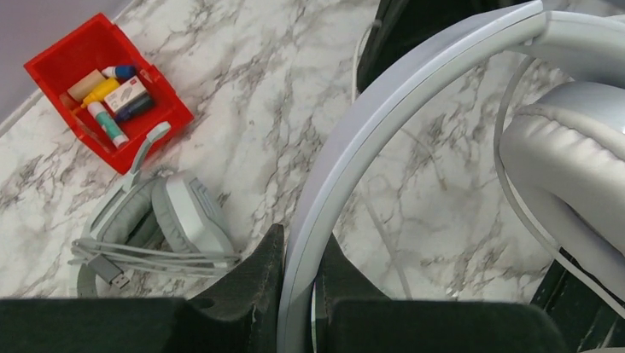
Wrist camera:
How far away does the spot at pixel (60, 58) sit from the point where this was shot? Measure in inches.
19.5 inches

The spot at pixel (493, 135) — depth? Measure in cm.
48.9 centimeters

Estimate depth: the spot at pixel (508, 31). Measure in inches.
3.2 inches

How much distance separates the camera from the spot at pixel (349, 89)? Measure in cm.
52.4 centimeters

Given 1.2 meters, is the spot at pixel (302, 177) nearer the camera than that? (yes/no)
yes

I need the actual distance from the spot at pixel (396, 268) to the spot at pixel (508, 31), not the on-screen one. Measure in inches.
15.5 inches

